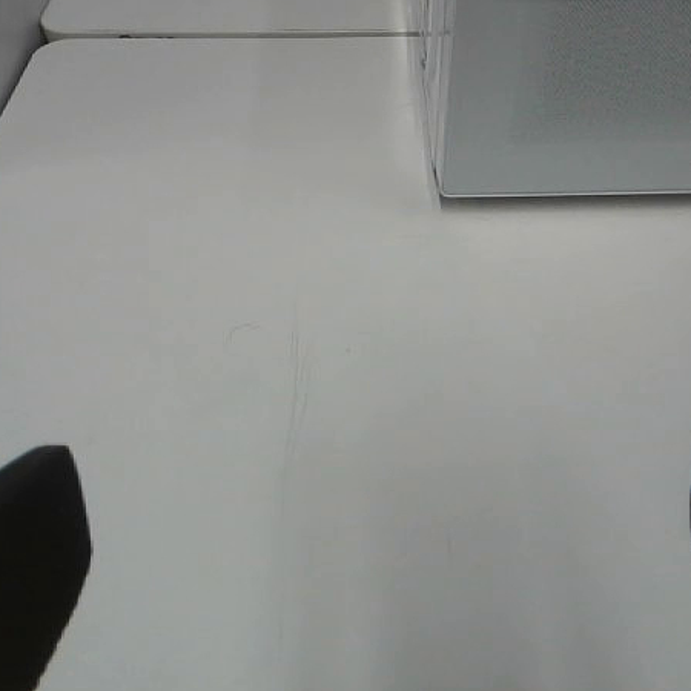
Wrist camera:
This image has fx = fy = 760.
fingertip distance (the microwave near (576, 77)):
391 millimetres
